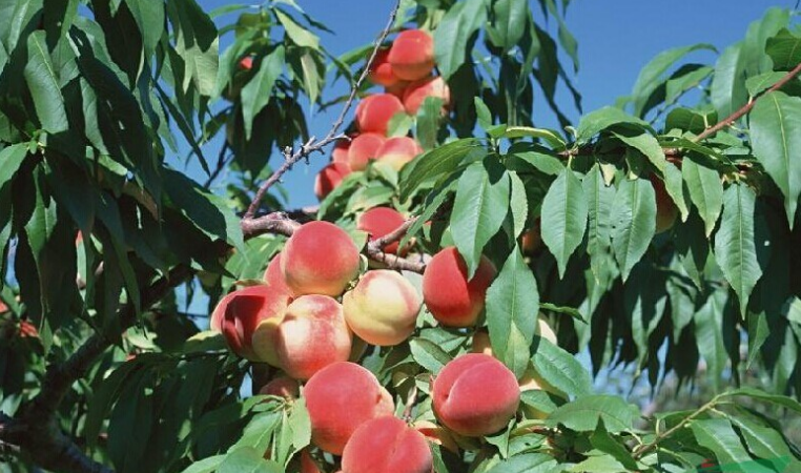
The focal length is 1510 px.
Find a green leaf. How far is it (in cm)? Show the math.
Position in the image: (738, 243)
Edge pixels: (736, 184), (743, 315)
Size in the image = sqrt((743 - 736)^2 + (315 - 184)^2) = 131 px
True size ≈ 11.2 cm
Depth = focal length * true size / size in the image = 1510 * 11.2 / 131 = 129.1 cm
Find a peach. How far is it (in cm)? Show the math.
Position in the image: (343, 404)
Edge pixels: (311, 440), (370, 372)
Size in the image = sqrt((370 - 311)^2 + (440 - 372)^2) = 90 px
True size ≈ 7.5 cm
Depth = focal length * true size / size in the image = 1510 * 7.5 / 90 = 125.8 cm
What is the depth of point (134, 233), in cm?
125.1
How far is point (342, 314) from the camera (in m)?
1.340
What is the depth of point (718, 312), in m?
1.708
